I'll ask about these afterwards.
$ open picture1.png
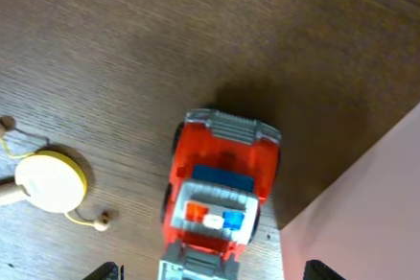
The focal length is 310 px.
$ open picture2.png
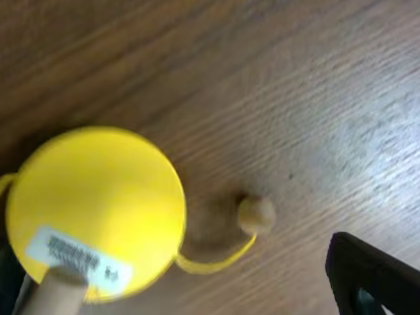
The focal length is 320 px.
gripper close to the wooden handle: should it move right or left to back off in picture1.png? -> Right.
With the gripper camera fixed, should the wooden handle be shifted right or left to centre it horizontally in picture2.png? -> Right.
